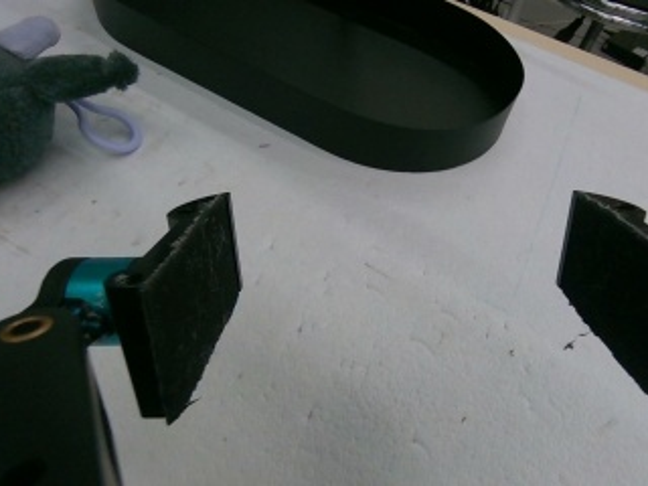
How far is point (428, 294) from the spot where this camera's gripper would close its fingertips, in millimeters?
84

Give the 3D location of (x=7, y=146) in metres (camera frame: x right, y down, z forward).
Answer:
(-0.124, -0.038, 0.185)

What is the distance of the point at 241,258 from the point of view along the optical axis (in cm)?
19.4

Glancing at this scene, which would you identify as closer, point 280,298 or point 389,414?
point 389,414

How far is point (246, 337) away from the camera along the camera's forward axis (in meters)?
0.172

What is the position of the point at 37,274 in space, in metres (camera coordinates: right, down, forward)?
(-0.112, 0.012, 0.182)

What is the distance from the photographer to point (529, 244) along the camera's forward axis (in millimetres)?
211

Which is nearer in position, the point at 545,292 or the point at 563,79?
the point at 545,292

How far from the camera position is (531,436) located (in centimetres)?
15.5

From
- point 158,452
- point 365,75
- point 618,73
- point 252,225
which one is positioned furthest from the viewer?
point 618,73

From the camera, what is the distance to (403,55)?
308mm

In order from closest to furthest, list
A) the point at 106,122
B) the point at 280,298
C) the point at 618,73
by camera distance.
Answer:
the point at 280,298 < the point at 106,122 < the point at 618,73

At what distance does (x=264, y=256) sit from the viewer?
0.642 feet

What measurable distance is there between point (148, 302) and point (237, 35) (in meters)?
0.278

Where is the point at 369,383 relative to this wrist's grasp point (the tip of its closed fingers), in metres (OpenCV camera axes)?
(-0.002, 0.046, 0.053)

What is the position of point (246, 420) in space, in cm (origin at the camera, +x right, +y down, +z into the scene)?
(-2.6, 6.1, 15.4)

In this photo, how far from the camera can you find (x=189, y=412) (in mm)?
154

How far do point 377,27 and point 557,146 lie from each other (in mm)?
159

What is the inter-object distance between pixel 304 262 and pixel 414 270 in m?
0.049

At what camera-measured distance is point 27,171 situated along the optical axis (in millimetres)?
215

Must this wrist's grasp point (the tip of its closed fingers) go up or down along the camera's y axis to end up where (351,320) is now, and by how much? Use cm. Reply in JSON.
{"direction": "down", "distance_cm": 2.5}

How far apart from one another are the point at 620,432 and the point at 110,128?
271 mm

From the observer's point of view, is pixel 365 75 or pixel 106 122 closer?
pixel 106 122

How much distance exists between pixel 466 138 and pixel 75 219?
0.188 m

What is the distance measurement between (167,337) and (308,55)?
0.859ft

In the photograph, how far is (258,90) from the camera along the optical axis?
238mm

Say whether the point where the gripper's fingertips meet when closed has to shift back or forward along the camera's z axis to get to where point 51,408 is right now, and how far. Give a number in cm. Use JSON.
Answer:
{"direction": "back", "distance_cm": 5.8}
